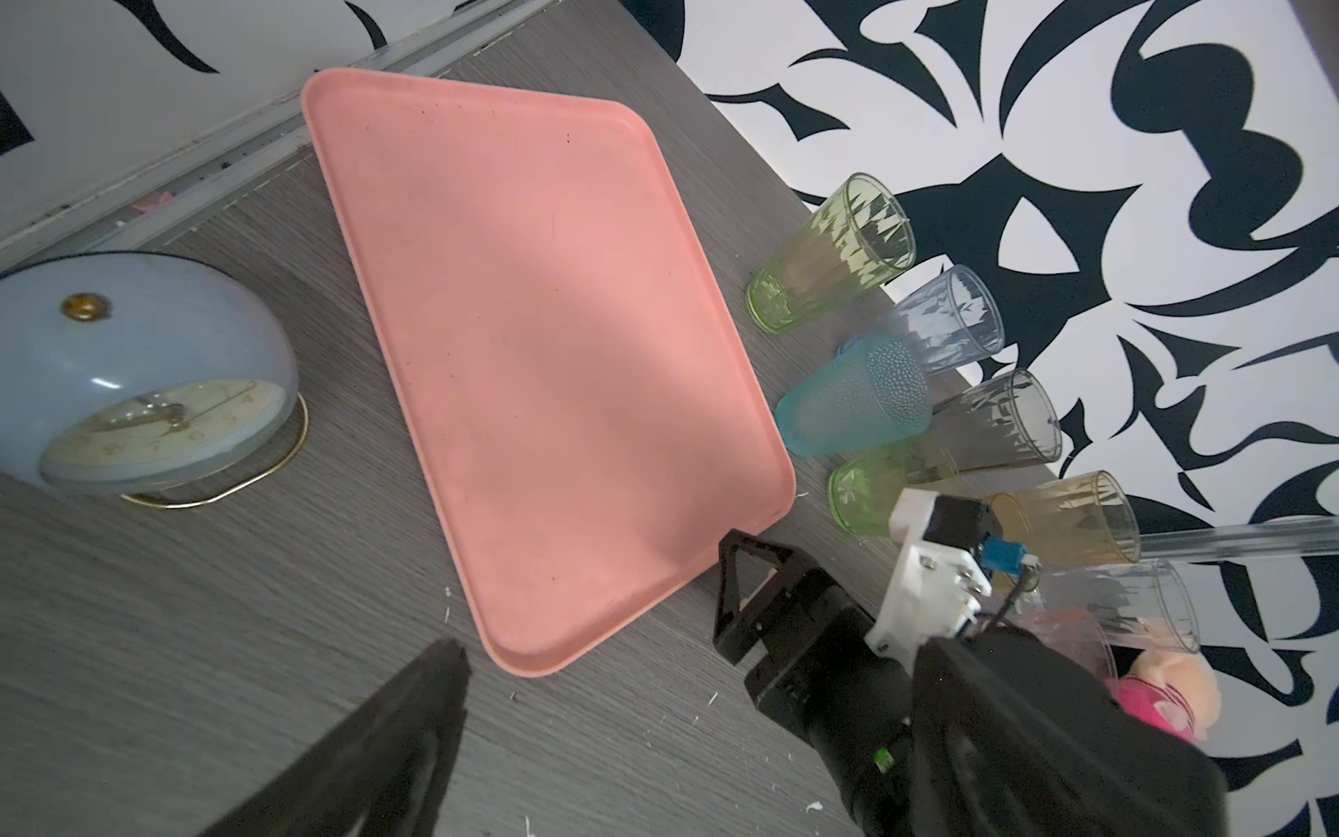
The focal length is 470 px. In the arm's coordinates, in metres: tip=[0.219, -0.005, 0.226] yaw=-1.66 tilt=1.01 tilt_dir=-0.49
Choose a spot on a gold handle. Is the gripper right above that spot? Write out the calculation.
Gold handle: at (281, 463)
Going straight down, the gripper lands at: (479, 649)
Error right in the image ~ -0.108 m
Error up in the image ~ 0.083 m
Image right, in the arm's axes = (cos(yaw), sin(yaw)) = (cos(-1.66), sin(-1.66)) = (-0.089, -0.996)
Image up, in the arm's axes = (-sin(yaw), cos(yaw)) = (0.996, -0.089)
Move = error right * image right + error up * image up = -0.108 * (-0.089, -0.996) + 0.083 * (0.996, -0.089) = (0.092, 0.100) m
Target = tip + move = (0.219, -0.005) + (0.092, 0.100) = (0.311, 0.095) m
Length of the move = sqrt(0.092**2 + 0.100**2) = 0.136 m
Lined up (within 0.02 m)? 0.136 >= 0.02, so no
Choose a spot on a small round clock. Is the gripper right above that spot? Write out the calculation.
Small round clock: at (146, 356)
Going straight down, the gripper lands at: (479, 649)
Error right in the image ~ -0.135 m
Error up in the image ~ 0.087 m
Image right, in the arm's axes = (cos(yaw), sin(yaw)) = (cos(-1.66), sin(-1.66)) = (-0.089, -0.996)
Image up, in the arm's axes = (-sin(yaw), cos(yaw)) = (0.996, -0.089)
Move = error right * image right + error up * image up = -0.135 * (-0.089, -0.996) + 0.087 * (0.996, -0.089) = (0.099, 0.127) m
Target = tip + move = (0.219, -0.005) + (0.099, 0.127) = (0.318, 0.122) m
Length of the move = sqrt(0.099**2 + 0.127**2) = 0.161 m
Lined up (within 0.02 m)? 0.161 >= 0.02, so no
